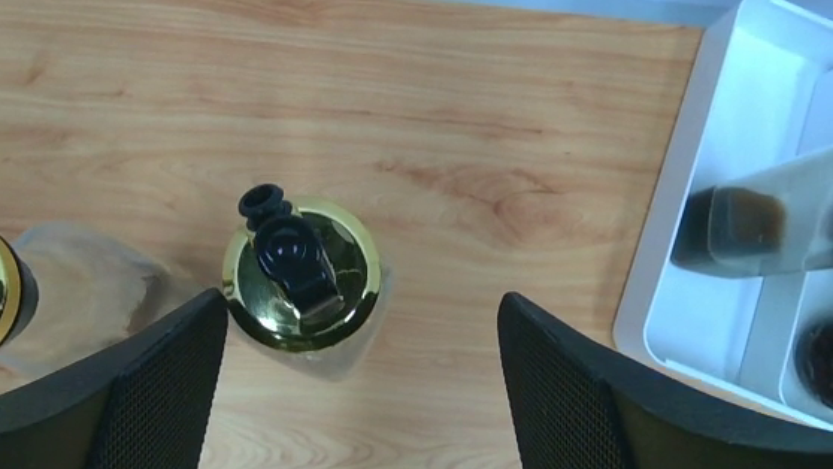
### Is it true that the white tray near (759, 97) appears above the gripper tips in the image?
yes

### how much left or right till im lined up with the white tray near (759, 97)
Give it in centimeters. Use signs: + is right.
+29.5

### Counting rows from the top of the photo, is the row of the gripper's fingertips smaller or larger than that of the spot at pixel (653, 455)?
smaller

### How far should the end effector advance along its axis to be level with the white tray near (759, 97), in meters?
0.275

